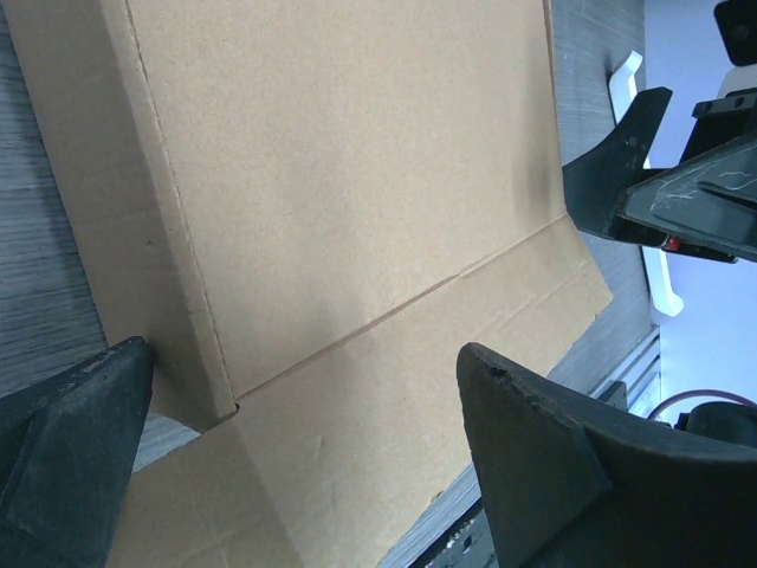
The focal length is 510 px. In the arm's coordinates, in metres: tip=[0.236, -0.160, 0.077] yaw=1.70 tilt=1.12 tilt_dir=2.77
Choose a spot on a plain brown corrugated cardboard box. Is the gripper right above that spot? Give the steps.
Plain brown corrugated cardboard box: at (302, 147)
Going straight down, the gripper lands at: (281, 346)
Error right in the picture: about 0.007 m
Error up in the picture: about 0.063 m
Picture right, in the arm's axes = (cos(yaw), sin(yaw)) = (cos(1.70), sin(1.70)) = (-0.129, 0.992)
Picture up, in the arm's axes = (-sin(yaw), cos(yaw)) = (-0.992, -0.129)
Move = error right * picture right + error up * picture up = 0.007 * (-0.129, 0.992) + 0.063 * (-0.992, -0.129) = (-0.063, -0.001) m
New position = tip + move = (0.236, -0.160) + (-0.063, -0.001) = (0.173, -0.161) m
Length of the move = sqrt((-0.063)^2 + (-0.001)^2) = 0.063 m
Lined up (within 0.02 m)? 0.063 >= 0.02, so no
